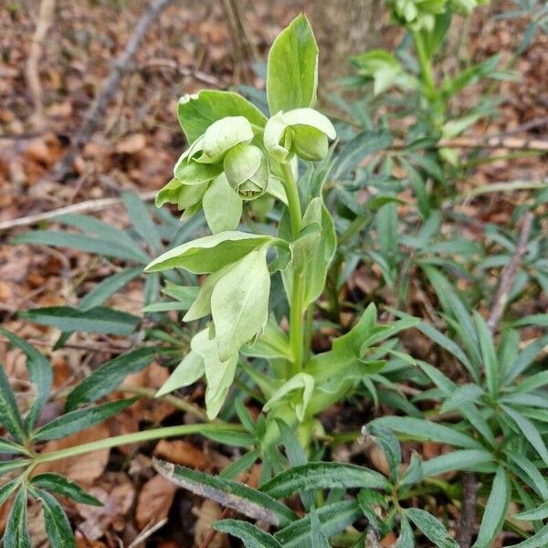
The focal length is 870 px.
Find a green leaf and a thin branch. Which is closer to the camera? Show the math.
Green leaf: at (227, 494), depth ~ 50.6 cm
Thin branch: at (510, 274), depth ~ 68.1 cm
Comparison: 50.6 < 68.1
Answer: green leaf
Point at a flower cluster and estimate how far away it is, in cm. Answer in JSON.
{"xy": [242, 163], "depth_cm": 44.6}
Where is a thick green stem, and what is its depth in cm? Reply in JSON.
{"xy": [297, 275], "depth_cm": 53.4}
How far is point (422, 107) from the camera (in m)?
0.834
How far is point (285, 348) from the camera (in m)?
0.574
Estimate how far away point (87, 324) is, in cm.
60.6
